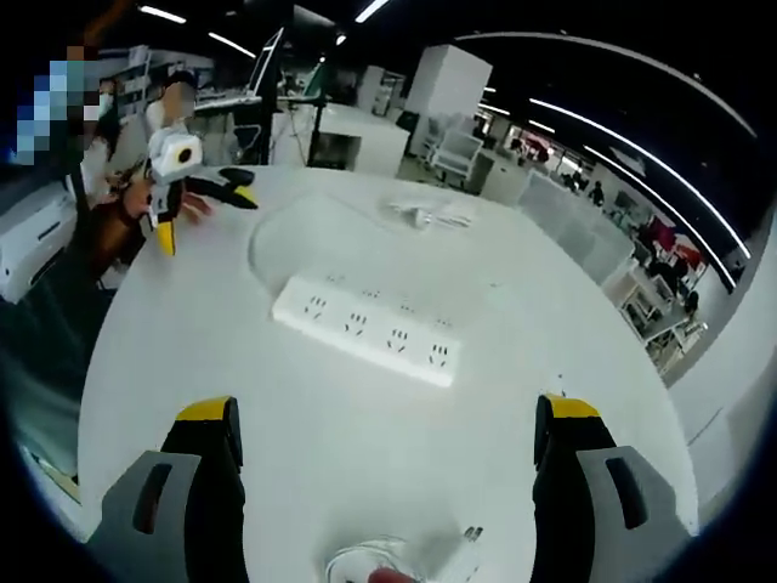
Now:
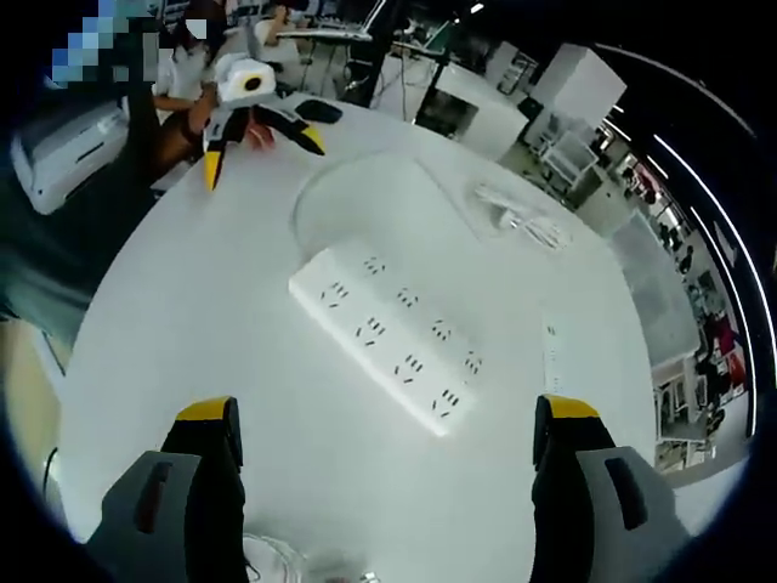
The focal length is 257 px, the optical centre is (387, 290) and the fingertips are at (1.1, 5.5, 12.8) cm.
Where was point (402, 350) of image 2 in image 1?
[386, 328]
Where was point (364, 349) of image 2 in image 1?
[356, 338]
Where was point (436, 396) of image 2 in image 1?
[429, 352]
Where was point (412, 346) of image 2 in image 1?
[392, 323]
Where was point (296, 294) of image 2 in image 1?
[282, 316]
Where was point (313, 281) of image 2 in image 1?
[294, 301]
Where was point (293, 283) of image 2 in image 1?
[276, 309]
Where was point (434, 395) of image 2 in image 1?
[427, 352]
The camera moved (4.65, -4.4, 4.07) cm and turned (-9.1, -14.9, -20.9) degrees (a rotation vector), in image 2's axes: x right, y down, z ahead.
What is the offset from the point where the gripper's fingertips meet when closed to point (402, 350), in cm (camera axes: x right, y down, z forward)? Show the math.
Same point in image 1: (386, 328)
Lens distortion: small
Corrected for the turn = (386, 328) rotated by (9.1, 14.9, 20.9) degrees = (446, 297)
Disparity in y = 297 - 350 = -53 px
Pixels from centre = 297 - 290 = 7 px
Depth = (focal length * move down - pixels from centre * move ahead) / disparity = (257 * (-4.4) - 7 * 4.07) / (-53) = (-1130.8 - 28.49) / (-53) = -1159.29 / (-53) = 21.9 cm
Right of the camera = (x - centre x) * depth / focal length = (402 - 387) * 21.9 / 257 = 1.3 cm
Down from the camera = (y - centre y) * depth / focal length = (350 - 290) * 21.9 / 257 = 5.1 cm
From the fingertips = (right, down, depth) - fingertips = (1.3, 5.1, 21.9) - (1.1, 5.5, 12.8) = (0.2, -0.4, 9.1) cm
Between the fingers? no
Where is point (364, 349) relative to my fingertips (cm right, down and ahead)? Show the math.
Same point in image 1: (356, 338)
Lens distortion: small
Corrected for the turn = (356, 338) rotated by (9.1, 14.9, 20.9) degrees = (414, 295)
Disparity in y = 295 - 349 = -54 px
Pixels from centre = 295 - 290 = 5 px
Depth = (focal length * move down - pixels from centre * move ahead) / disparity = (257 * (-4.4) - 5 * 4.07) / (-54) = (-1130.8 - 20.35) / (-54) = -1151.15 / (-54) = 21.3 cm
Right of the camera = (x - centre x) * depth / focal length = (364 - 387) * 21.3 / 257 = -1.9 cm
Down from the camera = (y - centre y) * depth / focal length = (349 - 290) * 21.3 / 257 = 4.9 cm
From the fingertips = (right, down, depth) - fingertips = (-1.9, 4.9, 21.3) - (1.1, 5.5, 12.8) = (-3.0, -0.6, 8.5) cm
Between the fingers? no
